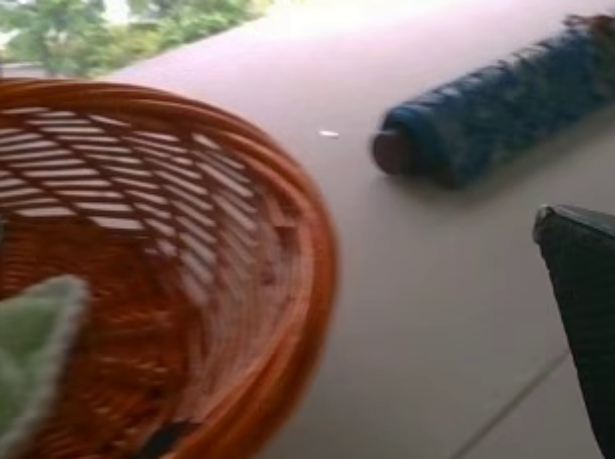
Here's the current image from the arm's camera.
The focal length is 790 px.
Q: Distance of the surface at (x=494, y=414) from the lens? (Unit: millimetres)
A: 342 mm, roughly.
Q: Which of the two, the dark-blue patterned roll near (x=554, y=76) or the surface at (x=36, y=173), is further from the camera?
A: That would be the dark-blue patterned roll near (x=554, y=76).
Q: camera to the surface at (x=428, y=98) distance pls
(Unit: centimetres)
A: Depth: 49.3 cm.
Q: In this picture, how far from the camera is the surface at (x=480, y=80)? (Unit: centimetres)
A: Estimated at 51.4 cm.
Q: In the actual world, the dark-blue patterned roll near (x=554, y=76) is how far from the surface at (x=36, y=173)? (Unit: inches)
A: I get 13.7 in.
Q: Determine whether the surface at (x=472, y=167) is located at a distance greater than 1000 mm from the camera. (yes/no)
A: No.
